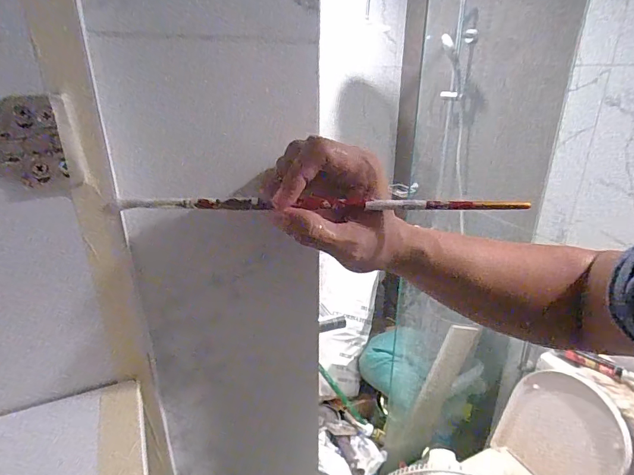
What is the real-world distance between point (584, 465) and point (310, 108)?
1.61 m

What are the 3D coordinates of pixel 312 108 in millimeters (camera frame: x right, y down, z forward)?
(-4, -105, 325)

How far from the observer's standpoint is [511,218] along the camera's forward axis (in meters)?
1.60

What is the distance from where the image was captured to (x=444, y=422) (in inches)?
68.39

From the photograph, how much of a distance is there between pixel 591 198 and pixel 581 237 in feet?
0.44

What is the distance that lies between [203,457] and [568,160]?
1425mm

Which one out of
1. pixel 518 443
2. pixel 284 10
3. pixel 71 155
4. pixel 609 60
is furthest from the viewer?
pixel 518 443

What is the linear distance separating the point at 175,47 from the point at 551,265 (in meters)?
0.37

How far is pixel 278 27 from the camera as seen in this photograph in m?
0.29

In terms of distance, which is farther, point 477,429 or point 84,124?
point 477,429

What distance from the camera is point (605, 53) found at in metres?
1.21

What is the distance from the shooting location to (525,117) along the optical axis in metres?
1.51

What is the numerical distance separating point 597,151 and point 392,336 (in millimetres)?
1072

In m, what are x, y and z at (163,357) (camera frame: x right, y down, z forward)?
(-0.133, 0.104, 0.345)

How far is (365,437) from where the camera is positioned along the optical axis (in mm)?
1677

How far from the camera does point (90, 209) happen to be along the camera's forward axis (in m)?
0.26

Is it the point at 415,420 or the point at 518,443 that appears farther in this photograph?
the point at 415,420

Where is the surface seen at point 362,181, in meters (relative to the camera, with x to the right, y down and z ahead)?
(0.032, -0.040, 0.282)

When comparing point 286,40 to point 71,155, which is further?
point 286,40

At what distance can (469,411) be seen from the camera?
5.781ft

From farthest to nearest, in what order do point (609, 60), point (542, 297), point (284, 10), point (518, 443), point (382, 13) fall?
point (382, 13)
point (518, 443)
point (609, 60)
point (542, 297)
point (284, 10)

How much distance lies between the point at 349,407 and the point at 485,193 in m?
1.12

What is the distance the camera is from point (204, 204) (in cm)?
27.4
